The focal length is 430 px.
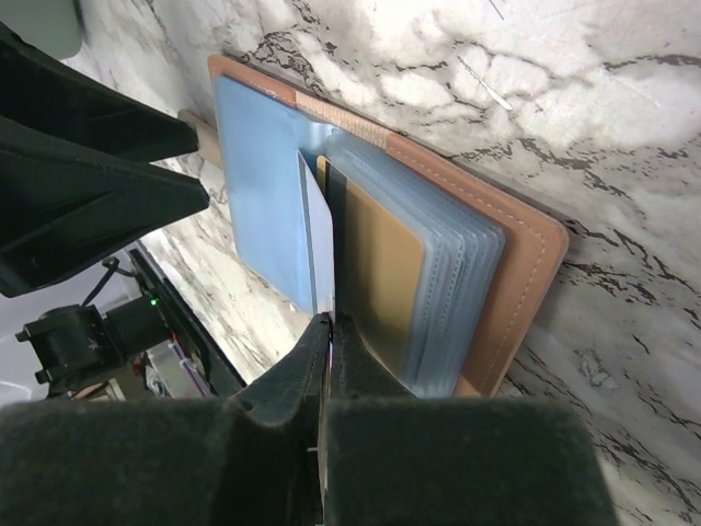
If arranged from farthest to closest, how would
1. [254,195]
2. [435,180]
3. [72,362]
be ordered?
[72,362]
[254,195]
[435,180]

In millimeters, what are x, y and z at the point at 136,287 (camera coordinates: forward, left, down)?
(570, 291, 29)

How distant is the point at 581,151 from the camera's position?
88 mm

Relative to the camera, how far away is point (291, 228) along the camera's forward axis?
17.6 centimetres

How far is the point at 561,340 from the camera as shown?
110 mm

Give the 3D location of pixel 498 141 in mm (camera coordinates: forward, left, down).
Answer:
(101, -34, -29)

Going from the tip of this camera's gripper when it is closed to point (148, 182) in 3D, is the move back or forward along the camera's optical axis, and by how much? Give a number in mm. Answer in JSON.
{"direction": "forward", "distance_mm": 27}

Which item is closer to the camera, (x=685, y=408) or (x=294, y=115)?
(x=685, y=408)

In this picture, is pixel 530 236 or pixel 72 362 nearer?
pixel 530 236

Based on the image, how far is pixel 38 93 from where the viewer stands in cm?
19.0

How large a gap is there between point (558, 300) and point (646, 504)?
0.195 ft

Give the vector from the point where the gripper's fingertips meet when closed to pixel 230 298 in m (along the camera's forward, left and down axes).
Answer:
(0.172, 0.086, 0.005)

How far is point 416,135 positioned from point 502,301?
0.051 m

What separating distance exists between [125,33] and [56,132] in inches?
3.87

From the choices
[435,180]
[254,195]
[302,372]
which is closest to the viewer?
[302,372]

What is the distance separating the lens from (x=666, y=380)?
9.3 centimetres

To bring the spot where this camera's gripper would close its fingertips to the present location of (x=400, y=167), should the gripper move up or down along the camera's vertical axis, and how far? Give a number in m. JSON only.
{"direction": "up", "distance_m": 0.048}

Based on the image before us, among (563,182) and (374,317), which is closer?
(563,182)

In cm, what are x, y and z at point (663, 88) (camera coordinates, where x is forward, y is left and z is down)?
(7.3, -5.3, -3.1)

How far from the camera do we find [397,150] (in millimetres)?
123

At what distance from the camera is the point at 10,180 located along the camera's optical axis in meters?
0.152

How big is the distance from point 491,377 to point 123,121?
0.672 feet

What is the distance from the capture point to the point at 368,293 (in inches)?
5.42

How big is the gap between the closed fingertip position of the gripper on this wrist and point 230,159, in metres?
0.092

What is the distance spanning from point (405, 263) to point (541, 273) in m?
0.033

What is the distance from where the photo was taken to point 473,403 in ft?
0.109
